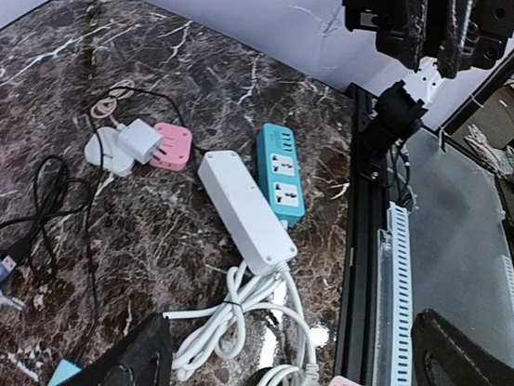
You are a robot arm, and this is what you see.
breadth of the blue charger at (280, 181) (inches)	2.2
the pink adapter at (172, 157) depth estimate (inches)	15.3
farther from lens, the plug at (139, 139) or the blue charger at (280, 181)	blue charger
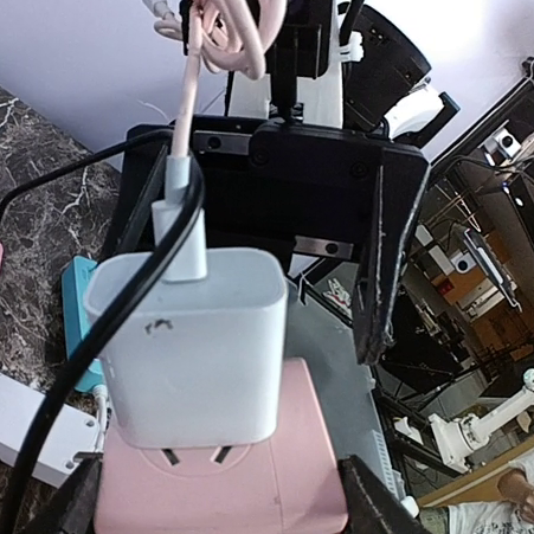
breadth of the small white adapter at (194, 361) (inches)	1.4
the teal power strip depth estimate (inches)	16.2
